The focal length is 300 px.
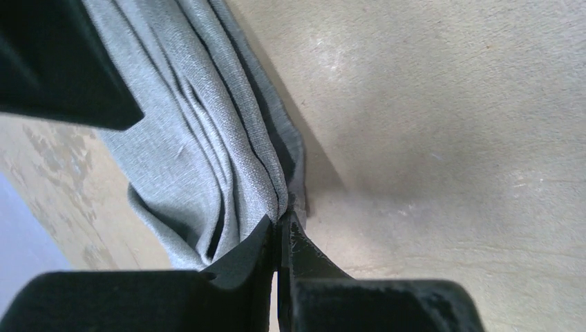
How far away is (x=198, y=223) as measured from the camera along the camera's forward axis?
0.200 m

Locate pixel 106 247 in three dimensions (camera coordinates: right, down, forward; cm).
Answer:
(-23.0, 9.4, 35.3)

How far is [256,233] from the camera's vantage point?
11.4cm

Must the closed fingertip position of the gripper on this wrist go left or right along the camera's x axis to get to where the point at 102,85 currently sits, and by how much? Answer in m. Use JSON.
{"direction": "left", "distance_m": 0.062}

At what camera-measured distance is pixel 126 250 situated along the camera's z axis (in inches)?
12.89

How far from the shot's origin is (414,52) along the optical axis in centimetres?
11.1

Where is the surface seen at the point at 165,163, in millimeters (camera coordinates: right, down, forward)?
(-87, -3, 196)

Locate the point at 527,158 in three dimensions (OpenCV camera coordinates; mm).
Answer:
(85, -4, 108)

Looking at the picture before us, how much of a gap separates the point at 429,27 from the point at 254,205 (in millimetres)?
115

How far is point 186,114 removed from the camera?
167 mm

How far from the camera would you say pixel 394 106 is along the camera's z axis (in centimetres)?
12.3

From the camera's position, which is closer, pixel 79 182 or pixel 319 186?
pixel 319 186

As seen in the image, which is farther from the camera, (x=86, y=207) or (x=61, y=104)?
(x=86, y=207)

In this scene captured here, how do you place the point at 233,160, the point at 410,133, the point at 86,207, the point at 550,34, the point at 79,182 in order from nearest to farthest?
1. the point at 550,34
2. the point at 410,133
3. the point at 233,160
4. the point at 79,182
5. the point at 86,207

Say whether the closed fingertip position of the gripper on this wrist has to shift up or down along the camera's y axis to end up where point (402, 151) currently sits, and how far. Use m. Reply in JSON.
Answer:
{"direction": "up", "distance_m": 0.032}

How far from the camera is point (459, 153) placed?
119 millimetres

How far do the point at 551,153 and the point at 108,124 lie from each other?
16.2 cm

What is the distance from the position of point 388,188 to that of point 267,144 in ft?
0.205

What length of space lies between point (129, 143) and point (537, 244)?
233mm

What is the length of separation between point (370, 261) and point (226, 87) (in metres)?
0.121

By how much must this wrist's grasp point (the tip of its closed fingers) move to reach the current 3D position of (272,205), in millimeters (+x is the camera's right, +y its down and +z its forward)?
(-5, -6, 5)

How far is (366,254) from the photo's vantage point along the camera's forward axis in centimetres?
16.4

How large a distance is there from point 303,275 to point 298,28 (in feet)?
0.336

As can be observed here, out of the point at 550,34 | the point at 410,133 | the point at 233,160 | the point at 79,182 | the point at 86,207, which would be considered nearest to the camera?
the point at 550,34

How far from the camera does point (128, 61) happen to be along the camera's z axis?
0.552ft

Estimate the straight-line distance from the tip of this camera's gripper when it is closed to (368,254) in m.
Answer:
0.054

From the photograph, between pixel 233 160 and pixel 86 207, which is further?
pixel 86 207
